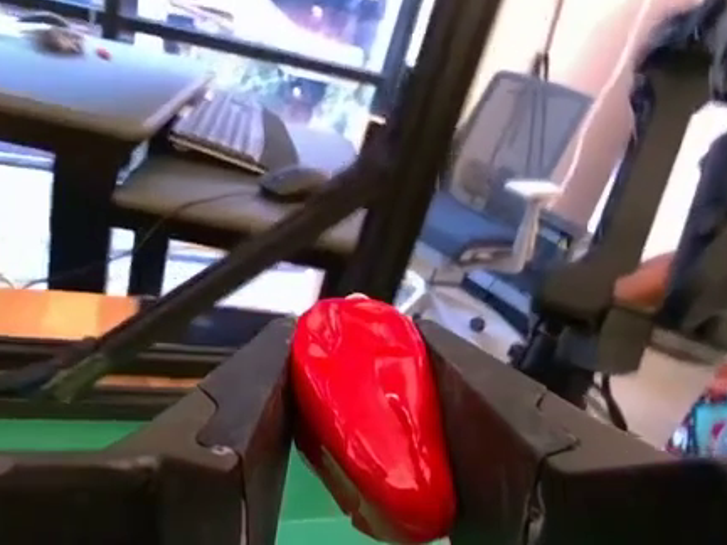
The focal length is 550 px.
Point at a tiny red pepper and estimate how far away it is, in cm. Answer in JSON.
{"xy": [367, 419], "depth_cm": 8.2}
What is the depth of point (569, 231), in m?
2.149
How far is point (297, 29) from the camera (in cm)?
333.9
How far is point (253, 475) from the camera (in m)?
0.063
